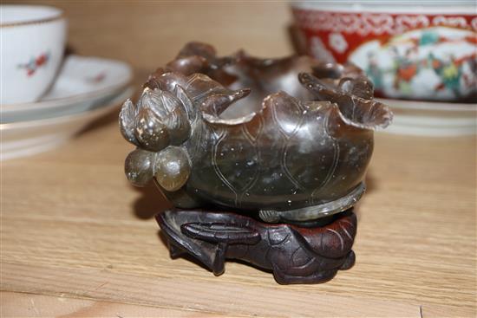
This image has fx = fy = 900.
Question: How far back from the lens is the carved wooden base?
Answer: It's roughly 427 millimeters from the lens.

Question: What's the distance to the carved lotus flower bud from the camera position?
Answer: It's 408 millimeters away.

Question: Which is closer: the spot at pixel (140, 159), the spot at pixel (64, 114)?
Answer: The spot at pixel (140, 159), by the look of it.

